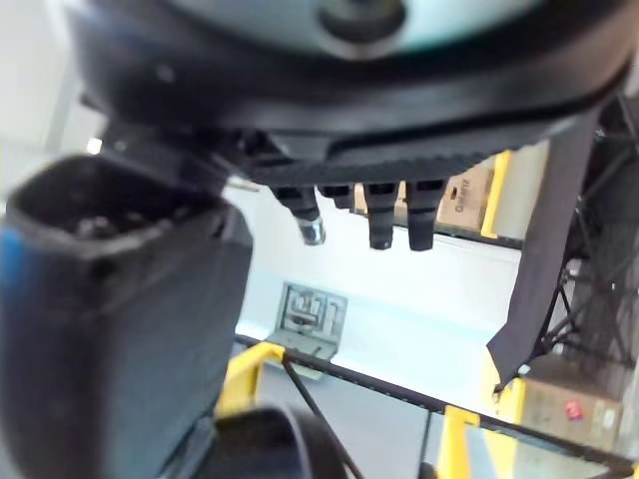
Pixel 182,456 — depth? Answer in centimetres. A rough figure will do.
8 centimetres from the camera.
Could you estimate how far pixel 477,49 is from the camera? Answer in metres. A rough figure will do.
Pixel 477,49 sits about 0.04 metres away.
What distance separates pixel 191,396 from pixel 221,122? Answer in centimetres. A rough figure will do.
Estimated: 6 centimetres.
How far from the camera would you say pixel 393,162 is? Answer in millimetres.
Pixel 393,162 sits about 65 millimetres away.
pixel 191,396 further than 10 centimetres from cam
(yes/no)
No
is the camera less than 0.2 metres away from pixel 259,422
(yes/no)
Yes
